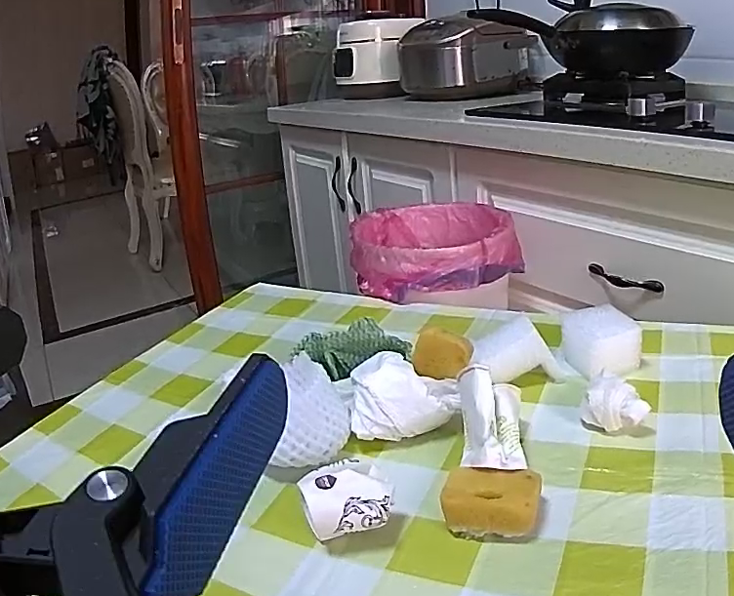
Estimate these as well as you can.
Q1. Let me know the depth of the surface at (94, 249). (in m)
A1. Approximately 3.407 m

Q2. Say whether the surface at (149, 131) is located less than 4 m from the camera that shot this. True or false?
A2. True

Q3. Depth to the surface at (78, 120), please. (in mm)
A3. Approximately 2742 mm

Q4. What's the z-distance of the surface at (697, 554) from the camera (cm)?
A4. Approximately 34.1 cm

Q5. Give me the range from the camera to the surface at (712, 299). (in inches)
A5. Approximately 27.4 in

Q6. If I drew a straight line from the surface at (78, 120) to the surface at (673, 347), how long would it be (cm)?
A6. Approximately 296.2 cm

